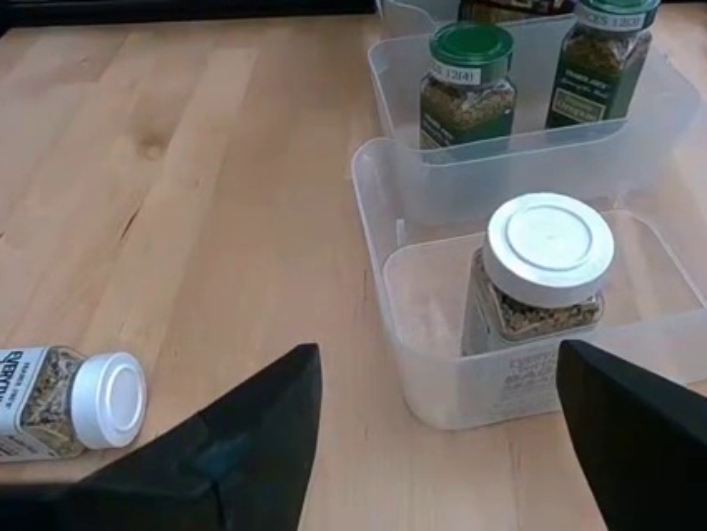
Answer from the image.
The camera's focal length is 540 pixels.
range to point 173,446: 6.6 cm
distance camera to point 606,143: 31.5 cm
closer to viewer point 323,197 vs point 391,446: point 391,446
